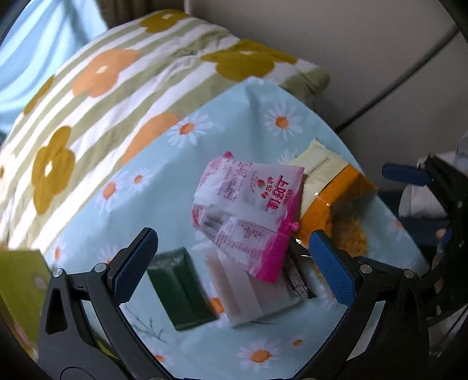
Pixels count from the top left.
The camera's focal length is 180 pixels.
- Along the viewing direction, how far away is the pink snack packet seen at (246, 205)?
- The z-distance from the camera to the pink snack packet seen at (246, 205) is 136 millimetres.
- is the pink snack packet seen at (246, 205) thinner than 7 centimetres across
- no
